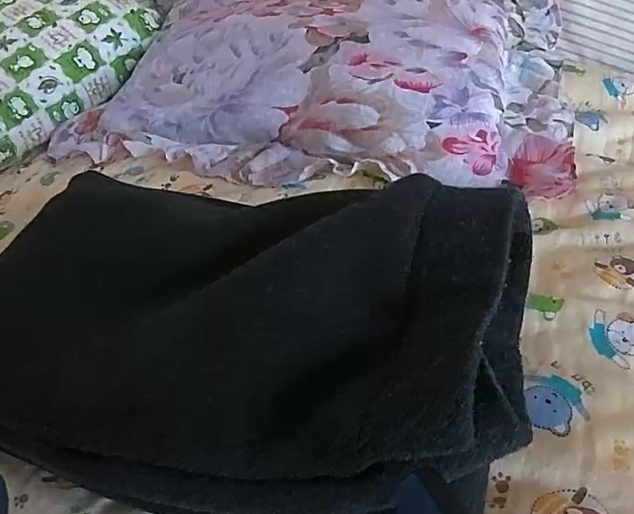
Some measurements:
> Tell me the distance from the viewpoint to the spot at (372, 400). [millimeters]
Close to 137 millimeters.
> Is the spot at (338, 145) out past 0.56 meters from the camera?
No.
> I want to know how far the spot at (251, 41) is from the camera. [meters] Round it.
Estimated at 0.42 meters.
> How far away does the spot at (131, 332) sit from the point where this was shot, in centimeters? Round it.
Close to 17 centimeters.
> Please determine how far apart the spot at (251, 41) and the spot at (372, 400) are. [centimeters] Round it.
My estimate is 37 centimeters.
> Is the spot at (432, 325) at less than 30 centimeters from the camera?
Yes.
